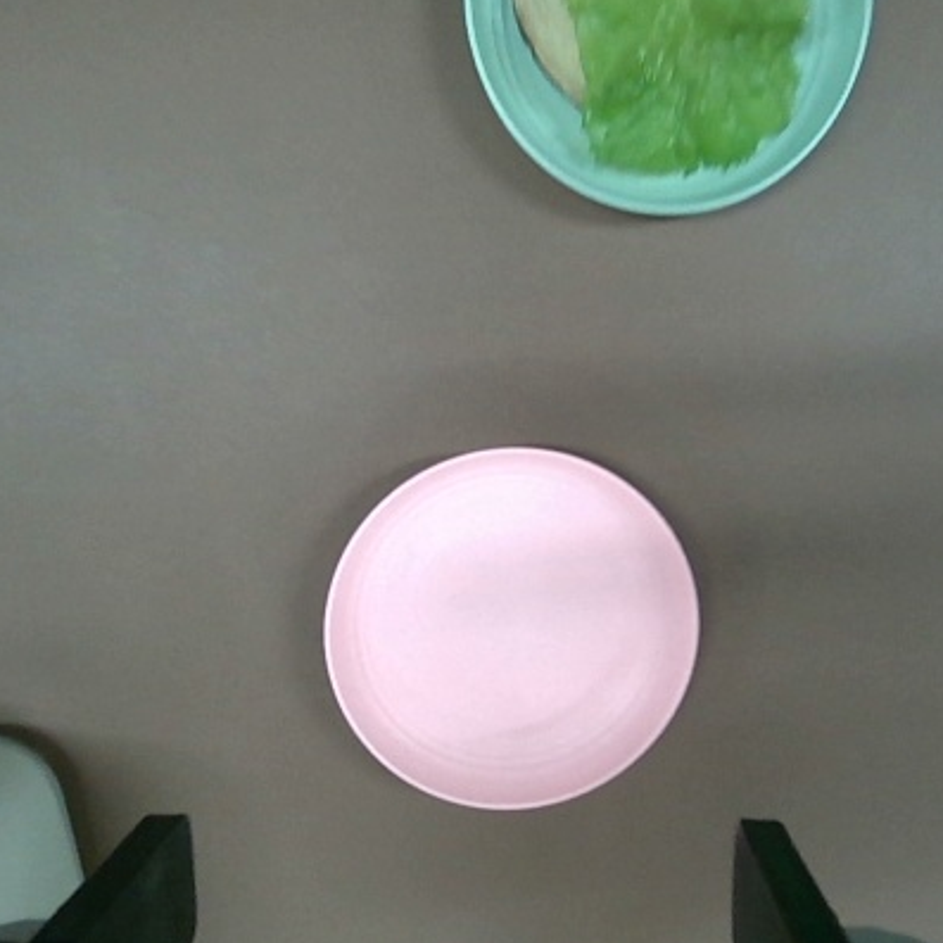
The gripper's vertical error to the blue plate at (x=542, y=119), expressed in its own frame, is 239 mm up.
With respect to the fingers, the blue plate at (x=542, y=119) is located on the right.
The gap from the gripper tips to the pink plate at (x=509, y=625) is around 347 mm.
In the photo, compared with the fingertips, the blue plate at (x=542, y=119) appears higher.
